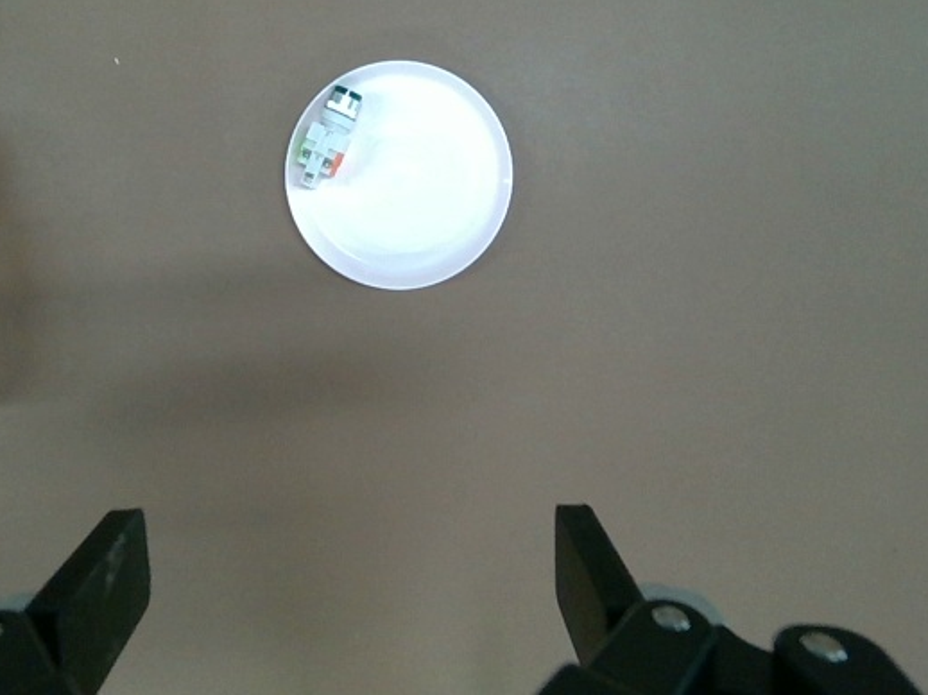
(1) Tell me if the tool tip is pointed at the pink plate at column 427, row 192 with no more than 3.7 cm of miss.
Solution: no
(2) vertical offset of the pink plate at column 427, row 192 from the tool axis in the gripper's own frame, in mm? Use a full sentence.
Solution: The up/down offset of the pink plate at column 427, row 192 from the tool axis, in the gripper's own frame, is 74 mm up.
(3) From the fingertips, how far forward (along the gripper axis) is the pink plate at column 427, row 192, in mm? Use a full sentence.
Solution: Projected onto the approach axis, the distance from the fingertips to the pink plate at column 427, row 192 comes to 426 mm.
